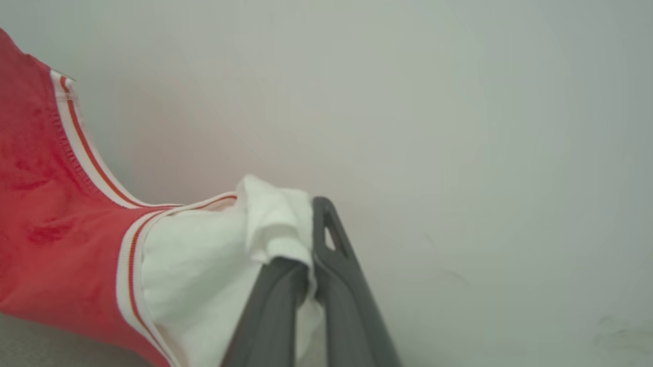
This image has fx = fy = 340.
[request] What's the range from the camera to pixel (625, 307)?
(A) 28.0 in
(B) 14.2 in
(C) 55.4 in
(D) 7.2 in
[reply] (B)
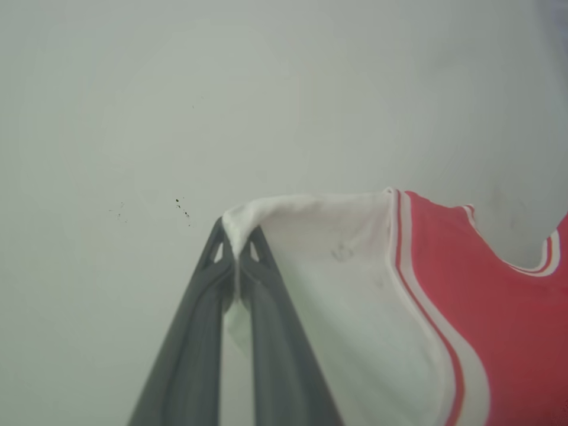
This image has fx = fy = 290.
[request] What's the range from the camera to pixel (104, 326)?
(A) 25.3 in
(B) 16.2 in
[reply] (B)
